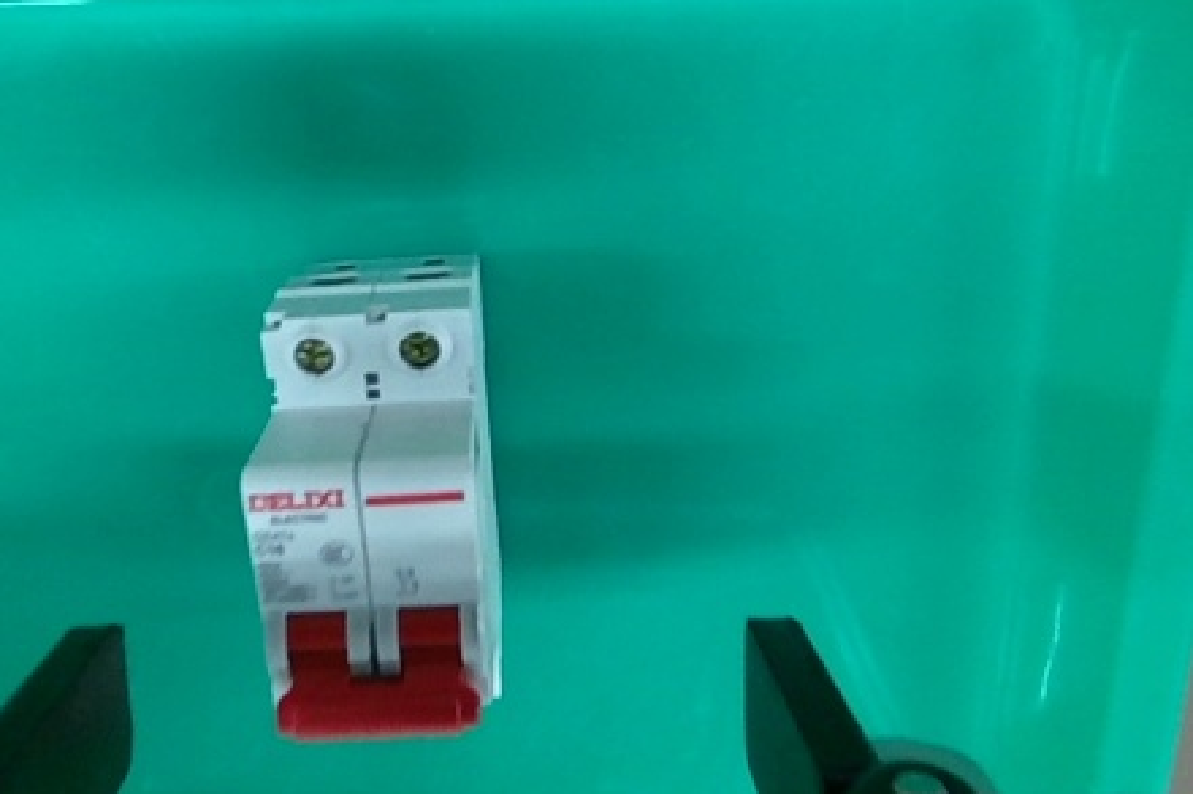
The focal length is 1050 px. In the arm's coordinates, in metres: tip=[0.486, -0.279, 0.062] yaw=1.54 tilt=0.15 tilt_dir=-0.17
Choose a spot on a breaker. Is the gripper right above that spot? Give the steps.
Breaker: at (370, 472)
Spot straight below the gripper: (439, 617)
Error right in the picture ≈ -0.011 m
Error up in the picture ≈ 0.026 m
Picture right, in the arm's axes = (cos(yaw), sin(yaw)) = (cos(1.54), sin(1.54)) = (0.031, 1.000)
Picture up, in the arm's axes = (-sin(yaw), cos(yaw)) = (-1.000, 0.031)
Move = error right × picture right + error up × picture up = -0.011 × (0.031, 1.000) + 0.026 × (-1.000, 0.031) = (-0.026, -0.010) m
Goal = tip + move = (0.486, -0.279) + (-0.026, -0.010) = (0.460, -0.289) m
Length of the move = √((-0.026)² + (-0.010)²) = 0.028 m
Lined up (within 0.02 m)? 0.028 ≥ 0.02, so no
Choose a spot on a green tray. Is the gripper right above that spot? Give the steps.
Green tray: at (852, 153)
Spot straight below the gripper: (439, 617)
Error right in the picture ≈ 0.079 m
Error up in the picture ≈ 0.065 m
Picture right, in the arm's axes = (cos(yaw), sin(yaw)) = (cos(1.54), sin(1.54)) = (0.031, 1.000)
Picture up, in the arm's axes = (-sin(yaw), cos(yaw)) = (-1.000, 0.031)
Move = error right × picture right + error up × picture up = 0.079 × (0.031, 1.000) + 0.065 × (-1.000, 0.031) = (-0.063, 0.081) m
Goal = tip + move = (0.486, -0.279) + (-0.063, 0.081) = (0.423, -0.198) m
Length of the move = √((-0.063)² + 0.081²) = 0.103 m
Lined up (within 0.02 m)? 0.103 ≥ 0.02, so no
